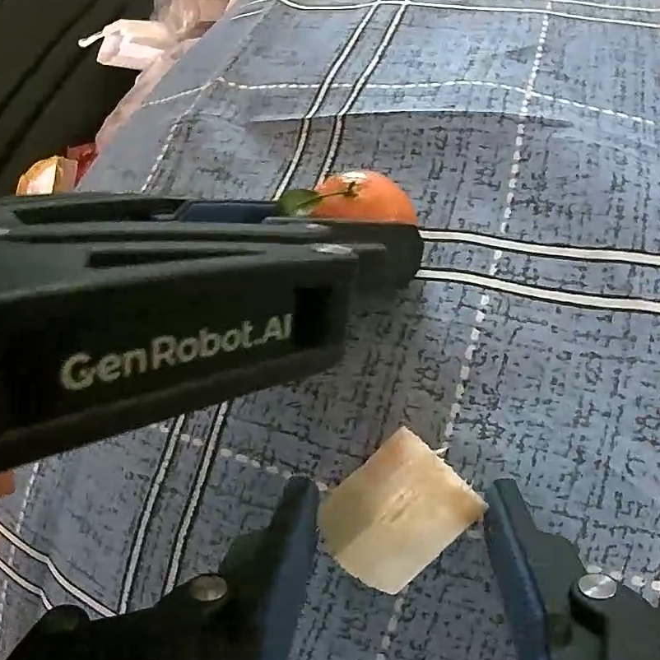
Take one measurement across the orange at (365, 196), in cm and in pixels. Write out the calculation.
Real size ≈ 2.6 cm
Edges: (319, 194), (409, 198)
Apparent size = √((409 - 319)² + (198 - 194)²) = 90 px
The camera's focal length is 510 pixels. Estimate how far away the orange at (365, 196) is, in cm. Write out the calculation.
Depth = focal length × real size / apparent size = 510 × 2.6 / 90 = 14.7 cm
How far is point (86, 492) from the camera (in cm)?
15.6
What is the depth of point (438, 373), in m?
0.142
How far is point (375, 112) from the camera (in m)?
0.183
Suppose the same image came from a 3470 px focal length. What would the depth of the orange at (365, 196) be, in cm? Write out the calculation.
Depth = focal length × real size / apparent size = 3470 × 2.6 / 90 = 100.2 cm
